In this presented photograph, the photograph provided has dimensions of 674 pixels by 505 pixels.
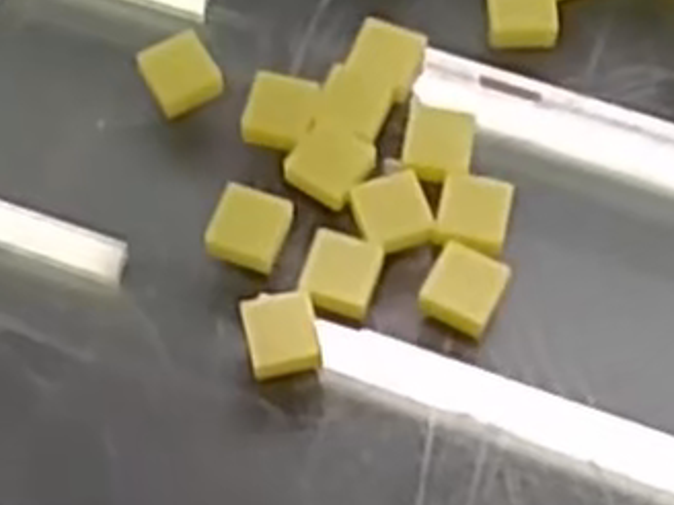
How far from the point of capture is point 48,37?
1.034 meters

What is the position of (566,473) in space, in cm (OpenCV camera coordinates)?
(13.4, 12.9, 87.6)

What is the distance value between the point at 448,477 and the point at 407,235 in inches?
26.38

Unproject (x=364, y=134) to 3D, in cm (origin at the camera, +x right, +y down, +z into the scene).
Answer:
(0.4, -1.8, 22.6)

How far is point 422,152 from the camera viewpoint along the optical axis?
0.732ft

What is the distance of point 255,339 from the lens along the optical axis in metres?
0.211

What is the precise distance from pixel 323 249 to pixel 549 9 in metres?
0.057

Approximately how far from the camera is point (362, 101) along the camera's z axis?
22.8 centimetres

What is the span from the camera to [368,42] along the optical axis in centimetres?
23.2

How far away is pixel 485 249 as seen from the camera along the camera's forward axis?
218 millimetres

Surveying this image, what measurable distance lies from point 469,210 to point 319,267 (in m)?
0.024

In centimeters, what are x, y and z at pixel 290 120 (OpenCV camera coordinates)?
(-0.7, -2.1, 22.7)

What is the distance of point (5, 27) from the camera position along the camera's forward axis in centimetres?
102.9

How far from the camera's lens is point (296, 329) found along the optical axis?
21.3 cm

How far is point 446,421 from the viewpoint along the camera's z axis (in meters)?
0.878
